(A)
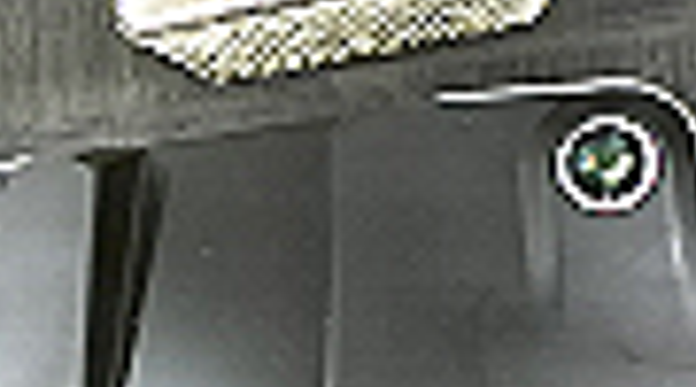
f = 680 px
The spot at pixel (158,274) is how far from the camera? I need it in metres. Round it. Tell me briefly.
0.53 meters or so.
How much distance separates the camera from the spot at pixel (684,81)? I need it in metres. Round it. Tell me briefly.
I'd estimate 0.62 meters.
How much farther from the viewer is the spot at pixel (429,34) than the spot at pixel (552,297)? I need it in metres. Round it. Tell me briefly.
0.29 meters behind.
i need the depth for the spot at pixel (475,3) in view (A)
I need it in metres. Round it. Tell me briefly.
It's 0.61 meters away.
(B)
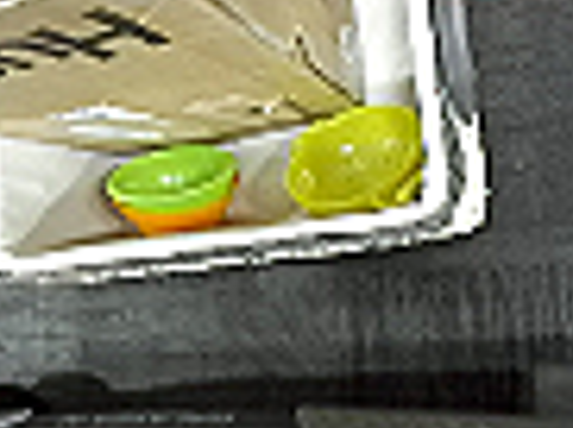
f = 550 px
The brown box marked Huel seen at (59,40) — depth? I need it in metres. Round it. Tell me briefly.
I'd estimate 0.29 meters.
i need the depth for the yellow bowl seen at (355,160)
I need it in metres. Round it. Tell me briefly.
0.49 meters or so.
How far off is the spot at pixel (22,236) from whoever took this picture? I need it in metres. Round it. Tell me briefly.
Approximately 0.49 meters.
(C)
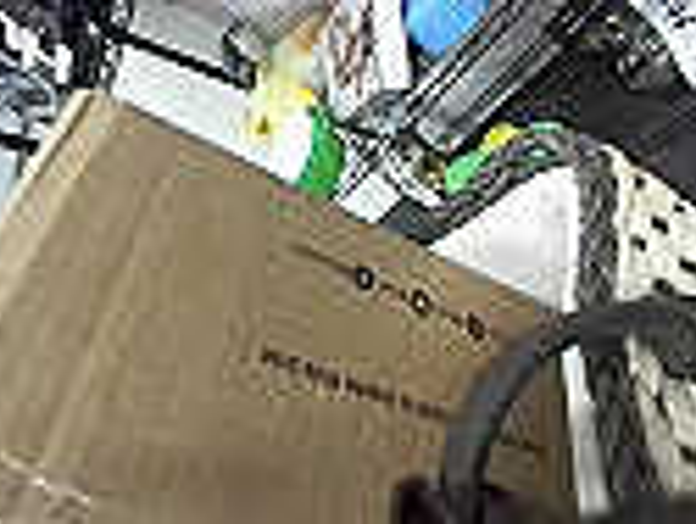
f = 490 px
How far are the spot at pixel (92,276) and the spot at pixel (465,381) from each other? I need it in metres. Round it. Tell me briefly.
Looks like 0.14 meters.
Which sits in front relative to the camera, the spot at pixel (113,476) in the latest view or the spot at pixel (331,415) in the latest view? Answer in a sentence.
The spot at pixel (113,476) in the latest view is closer to the camera.
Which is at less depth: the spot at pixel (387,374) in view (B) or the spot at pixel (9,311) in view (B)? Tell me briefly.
The spot at pixel (387,374) in view (B) is closest.
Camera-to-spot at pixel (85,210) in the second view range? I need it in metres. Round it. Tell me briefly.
Roughly 0.55 meters.
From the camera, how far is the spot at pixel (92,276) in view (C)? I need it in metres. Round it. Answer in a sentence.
The camera is 0.15 meters from the spot at pixel (92,276) in view (C).
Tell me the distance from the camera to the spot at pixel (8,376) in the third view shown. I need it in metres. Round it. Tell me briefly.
Maybe 0.13 meters.
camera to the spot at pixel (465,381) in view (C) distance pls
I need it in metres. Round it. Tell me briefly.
Looks like 0.19 meters.
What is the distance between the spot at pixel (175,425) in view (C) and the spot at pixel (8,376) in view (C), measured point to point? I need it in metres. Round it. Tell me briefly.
Roughly 0.04 meters in a straight line.
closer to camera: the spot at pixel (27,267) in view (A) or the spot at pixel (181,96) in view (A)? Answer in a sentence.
The spot at pixel (27,267) in view (A) is nearer the lens.
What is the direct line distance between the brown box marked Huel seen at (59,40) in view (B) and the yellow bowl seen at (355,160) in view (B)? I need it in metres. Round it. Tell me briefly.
It's about 0.27 meters.
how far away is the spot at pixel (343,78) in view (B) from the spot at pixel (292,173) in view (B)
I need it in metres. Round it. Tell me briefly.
Around 0.09 meters, point to point.
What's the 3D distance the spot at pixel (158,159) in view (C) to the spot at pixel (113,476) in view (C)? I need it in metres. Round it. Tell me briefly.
Approximately 0.10 meters.
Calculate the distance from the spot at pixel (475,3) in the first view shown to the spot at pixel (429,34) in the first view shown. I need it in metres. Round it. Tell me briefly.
I get 0.08 meters.
